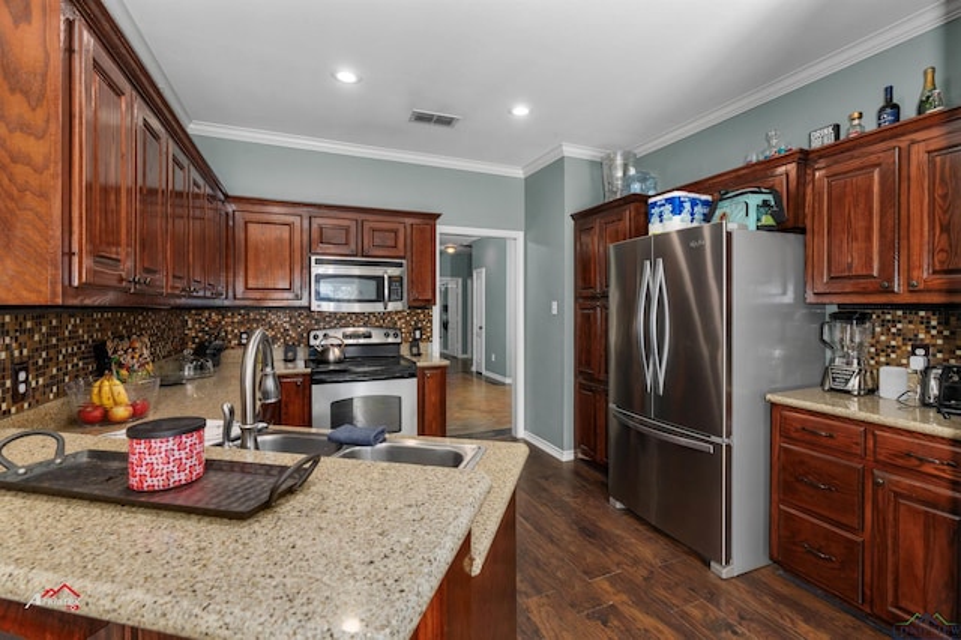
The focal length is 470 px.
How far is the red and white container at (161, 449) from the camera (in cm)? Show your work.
Edge pixels: (127, 454), (205, 454)
True size ≈ 12.0 cm
Size in the image = 205 − 127 = 78 px
Distance = focal length × true size ÷ size in the image = 470 × 12.0 ÷ 78 = 72.3 cm
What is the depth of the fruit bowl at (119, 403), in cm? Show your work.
Edge pixels: (67, 401), (157, 395)
True size ≈ 35.5 cm
Size in the image = √((157 − 67)² + (401 − 395)²) = 90 px
Distance = focal length × true size ÷ size in the image = 470 × 35.5 ÷ 90 = 185.4 cm
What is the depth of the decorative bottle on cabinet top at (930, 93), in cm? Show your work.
Edge pixels: (925, 68), (936, 111)
True size ≈ 20.1 cm
Size in the image = √((936 − 925)² + (111 − 68)²) = 44 px
Distance = focal length × true size ÷ size in the image = 470 × 20.1 ÷ 44 = 214.7 cm
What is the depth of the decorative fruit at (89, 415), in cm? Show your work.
Edge pixels: (77, 414), (105, 414)
True size ≈ 11.1 cm
Size in the image = 105 − 77 = 28 px
Distance = focal length × true size ÷ size in the image = 470 × 11.1 ÷ 28 = 186.3 cm
